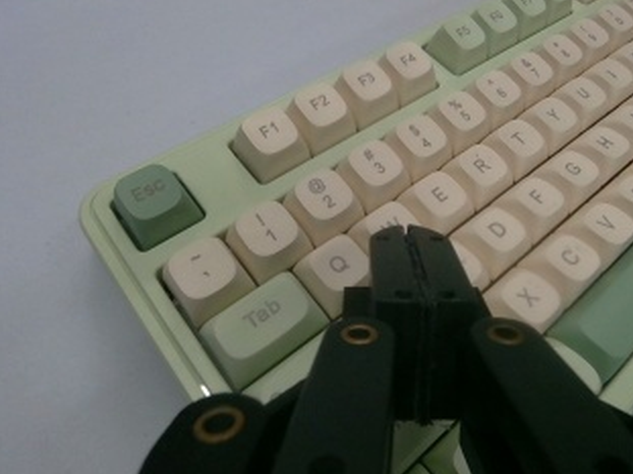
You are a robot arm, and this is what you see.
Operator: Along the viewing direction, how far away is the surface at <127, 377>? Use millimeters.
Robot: around 133 mm
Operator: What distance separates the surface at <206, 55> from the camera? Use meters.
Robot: around 0.215 m
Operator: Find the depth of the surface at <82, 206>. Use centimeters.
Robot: around 13.1 cm
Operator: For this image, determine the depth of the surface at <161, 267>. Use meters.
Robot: around 0.120 m
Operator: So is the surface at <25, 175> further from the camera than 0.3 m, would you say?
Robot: nope
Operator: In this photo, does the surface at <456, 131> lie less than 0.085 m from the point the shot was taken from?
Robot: nope
